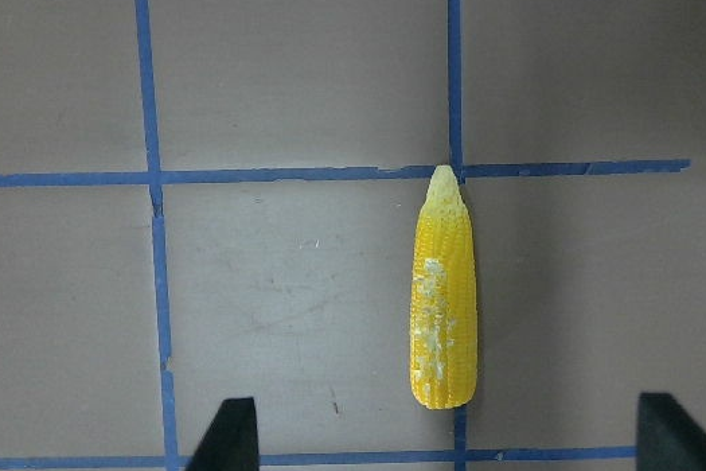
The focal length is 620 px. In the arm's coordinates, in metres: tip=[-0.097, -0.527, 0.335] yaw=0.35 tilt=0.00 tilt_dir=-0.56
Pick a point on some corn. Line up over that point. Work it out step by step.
Corn: pixel (445, 281)
Going straight down, the gripper lands at: (408, 213)
Error right in the image ≈ 0.027 m
Error up in the image ≈ -0.049 m
Image right, in the arm's axes = (cos(yaw), sin(yaw)) = (cos(0.35), sin(0.35)) = (0.939, 0.343)
Image up, in the arm's axes = (-sin(yaw), cos(yaw)) = (-0.343, 0.939)
Move = error right · image right + error up · image up = 0.027 · (0.939, 0.343) + (-0.049) · (-0.343, 0.939) = (0.042, -0.037) m
Goal = tip + move = (-0.097, -0.527) + (0.042, -0.037) = (-0.055, -0.564) m
Length of the move = √(0.042² + (-0.037)²) = 0.056 m
Lined up to begin with (within 0.02 m)? 0.056 ≥ 0.02, so no
